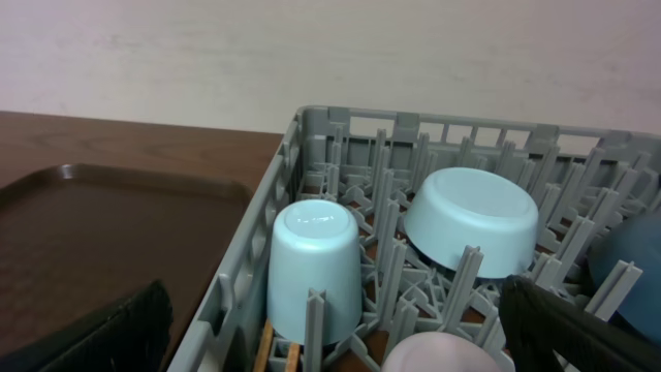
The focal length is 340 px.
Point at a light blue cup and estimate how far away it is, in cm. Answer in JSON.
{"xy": [315, 253], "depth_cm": 20.8}
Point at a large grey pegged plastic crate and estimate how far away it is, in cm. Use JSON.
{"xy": [591, 186], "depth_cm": 46.7}
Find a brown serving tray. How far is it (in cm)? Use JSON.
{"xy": [108, 228], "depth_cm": 36.5}
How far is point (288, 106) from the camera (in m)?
0.60
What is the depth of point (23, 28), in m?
0.58
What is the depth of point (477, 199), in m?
0.28
